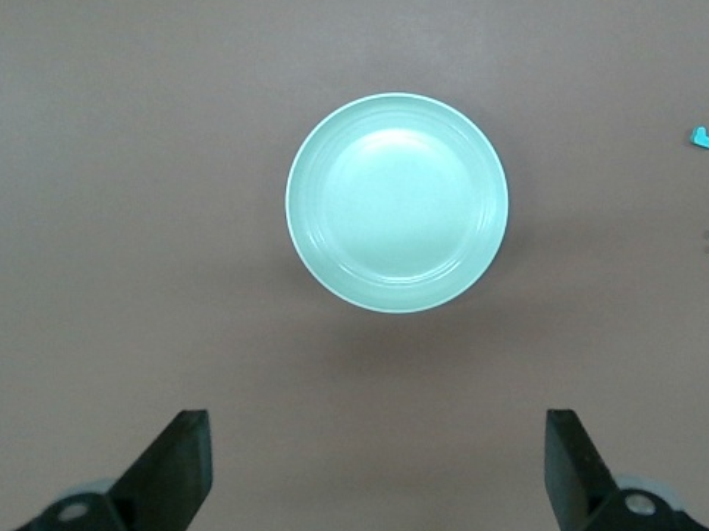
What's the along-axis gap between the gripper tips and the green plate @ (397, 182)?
Something like 36.2 cm.
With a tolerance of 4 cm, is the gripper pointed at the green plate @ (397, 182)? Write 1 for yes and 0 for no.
0
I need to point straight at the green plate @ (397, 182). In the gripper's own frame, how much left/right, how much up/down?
It's 0.7 cm left and 5.3 cm up in the gripper's frame.
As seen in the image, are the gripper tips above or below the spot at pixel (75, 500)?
In the image, the gripper tips are above the spot at pixel (75, 500).
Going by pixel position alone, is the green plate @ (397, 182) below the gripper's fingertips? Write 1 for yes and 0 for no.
0.
